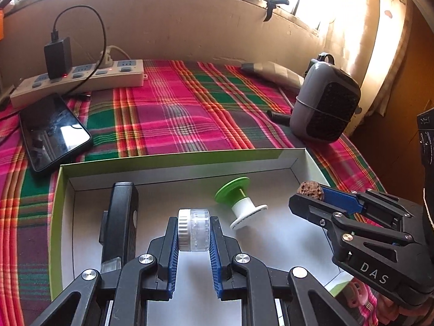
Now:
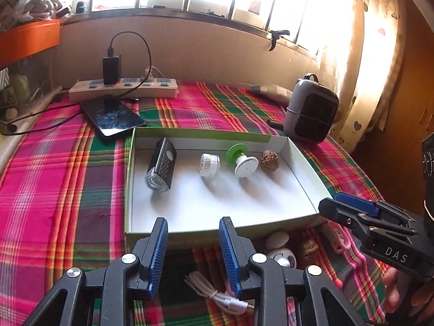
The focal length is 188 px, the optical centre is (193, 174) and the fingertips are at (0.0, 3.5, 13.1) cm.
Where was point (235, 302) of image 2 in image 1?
out of view
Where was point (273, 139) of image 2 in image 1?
[286, 152]
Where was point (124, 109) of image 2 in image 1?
[67, 116]
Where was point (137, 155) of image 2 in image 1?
[76, 203]
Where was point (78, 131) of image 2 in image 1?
[12, 160]
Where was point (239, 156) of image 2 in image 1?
[239, 200]
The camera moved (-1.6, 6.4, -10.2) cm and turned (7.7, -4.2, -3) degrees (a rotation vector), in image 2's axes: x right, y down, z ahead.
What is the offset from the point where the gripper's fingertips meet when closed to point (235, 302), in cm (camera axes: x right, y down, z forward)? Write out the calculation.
Match in image 1: out of view, so can't triangulate
Depth ≈ 12.0 cm
Right of the camera ≈ 3.3 cm
Down from the camera ≈ 10.0 cm
From the fingertips = (right, down, depth) - fingertips = (3.3, 10.0, 12.0) - (0.0, 3.5, 13.1) = (3.3, 6.5, -1.1) cm
Would the fingertips close on that exact spot? no
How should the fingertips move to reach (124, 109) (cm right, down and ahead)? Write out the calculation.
Match in image 1: (67, 116)
Lens distortion: too large to triangulate
Depth ≈ 30.9 cm
Right of the camera ≈ -12.4 cm
Down from the camera ≈ -11.8 cm
From the fingertips = (right, down, depth) - fingertips = (-12.4, -11.8, 30.9) - (0.0, 3.5, 13.1) = (-12.4, -15.3, 17.8) cm
Would the fingertips close on that exact spot? no
